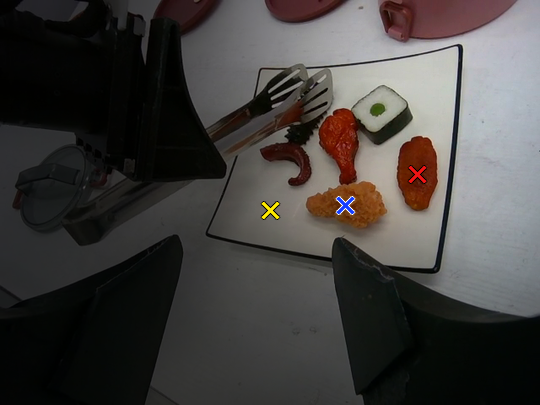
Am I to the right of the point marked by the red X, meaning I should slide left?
nope

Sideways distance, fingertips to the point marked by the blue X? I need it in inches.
right by 2.6 in

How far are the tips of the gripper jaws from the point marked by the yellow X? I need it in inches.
7.2 in

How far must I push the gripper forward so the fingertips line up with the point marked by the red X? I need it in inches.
4.3 in

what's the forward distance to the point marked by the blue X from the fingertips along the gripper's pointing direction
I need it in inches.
3.5 in

